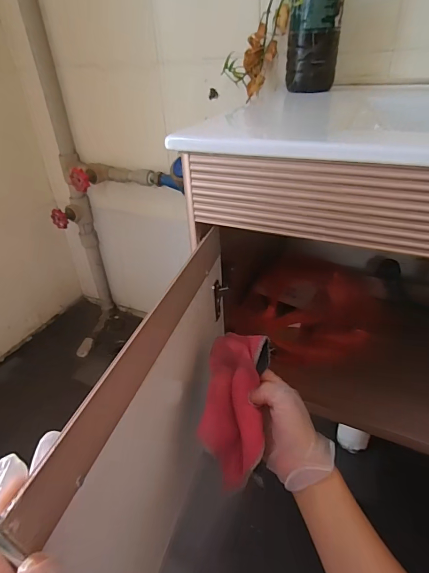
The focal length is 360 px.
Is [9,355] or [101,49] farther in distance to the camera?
[9,355]

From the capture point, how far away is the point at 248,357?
0.384 metres

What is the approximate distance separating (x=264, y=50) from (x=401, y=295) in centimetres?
54.6

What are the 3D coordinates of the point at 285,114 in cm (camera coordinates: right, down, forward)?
(13.7, -33.0, 68.2)

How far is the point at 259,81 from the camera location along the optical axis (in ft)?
2.297

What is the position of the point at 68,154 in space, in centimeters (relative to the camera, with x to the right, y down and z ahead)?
(-43.2, -39.0, 104.2)

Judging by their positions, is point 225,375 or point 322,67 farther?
point 322,67

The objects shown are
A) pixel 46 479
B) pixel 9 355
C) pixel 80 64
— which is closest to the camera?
pixel 46 479

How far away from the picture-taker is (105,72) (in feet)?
3.252

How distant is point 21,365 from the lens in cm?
125.2

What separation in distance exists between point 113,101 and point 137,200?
11.47 inches

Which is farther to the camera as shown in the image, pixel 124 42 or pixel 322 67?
pixel 124 42

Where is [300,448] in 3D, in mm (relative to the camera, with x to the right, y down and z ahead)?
(84, 156, 348)

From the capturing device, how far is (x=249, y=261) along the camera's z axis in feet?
2.594

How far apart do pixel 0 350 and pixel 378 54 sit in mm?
1293

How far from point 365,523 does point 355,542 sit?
0.058ft

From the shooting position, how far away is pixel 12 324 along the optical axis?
121.5 centimetres

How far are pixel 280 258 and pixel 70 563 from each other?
63.8cm

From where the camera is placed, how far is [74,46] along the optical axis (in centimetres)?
93.3

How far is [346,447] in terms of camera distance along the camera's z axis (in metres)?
0.912

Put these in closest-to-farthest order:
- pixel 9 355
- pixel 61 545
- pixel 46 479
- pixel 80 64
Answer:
1. pixel 46 479
2. pixel 61 545
3. pixel 80 64
4. pixel 9 355

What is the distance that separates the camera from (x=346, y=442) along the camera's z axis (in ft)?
3.004

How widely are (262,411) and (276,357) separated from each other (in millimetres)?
256
